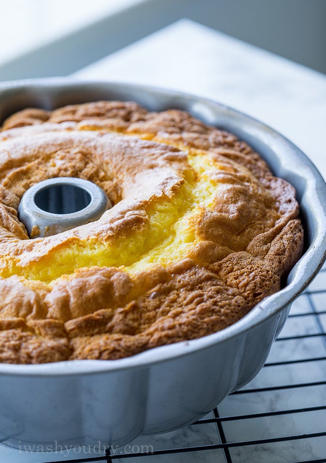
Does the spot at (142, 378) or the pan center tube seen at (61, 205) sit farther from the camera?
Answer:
the pan center tube seen at (61, 205)
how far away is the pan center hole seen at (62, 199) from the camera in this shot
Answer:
19.5 inches
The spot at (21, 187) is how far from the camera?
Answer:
19.4 inches
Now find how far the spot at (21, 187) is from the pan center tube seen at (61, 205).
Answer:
1.1 inches
